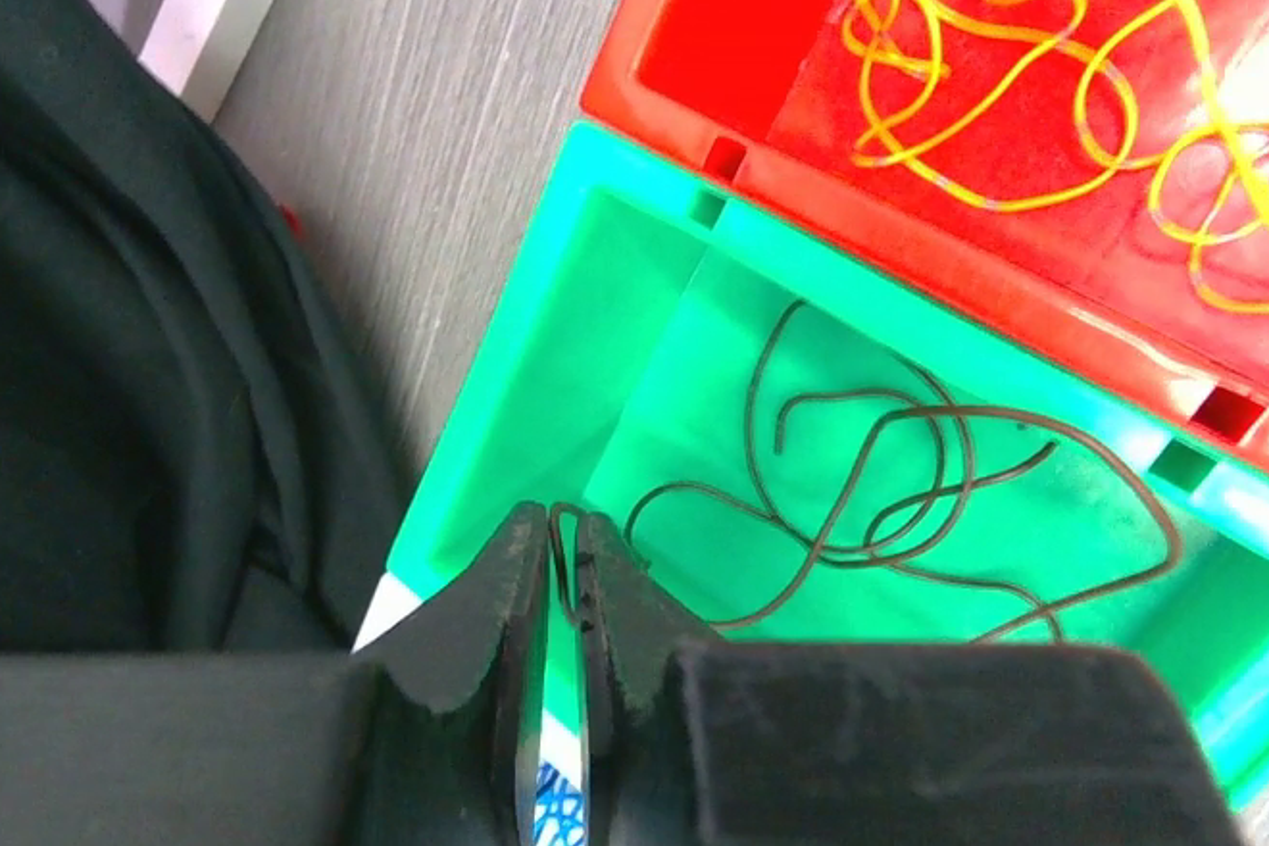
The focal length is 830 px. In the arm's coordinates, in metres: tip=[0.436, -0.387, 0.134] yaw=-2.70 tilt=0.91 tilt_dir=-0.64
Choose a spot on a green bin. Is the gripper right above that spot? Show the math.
Green bin: pixel (525, 377)
Spot straight below the gripper: (749, 452)
Gap right in the picture ≈ -0.030 m
Gap up in the picture ≈ 0.023 m
Picture right, in the arm's axes = (cos(yaw), sin(yaw)) = (cos(-2.70), sin(-2.70)) = (-0.904, -0.427)
Picture up, in the arm's axes = (-sin(yaw), cos(yaw)) = (0.427, -0.904)
Move = gap right × picture right + gap up × picture up = -0.030 × (-0.904, -0.427) + 0.023 × (0.427, -0.904) = (0.037, -0.008) m
Goal = tip + move = (0.436, -0.387) + (0.037, -0.008) = (0.473, -0.395) m
Length of the move = √(0.037² + (-0.008)²) = 0.038 m
Lined up (within 0.02 m)? 0.038 ≥ 0.02, so no
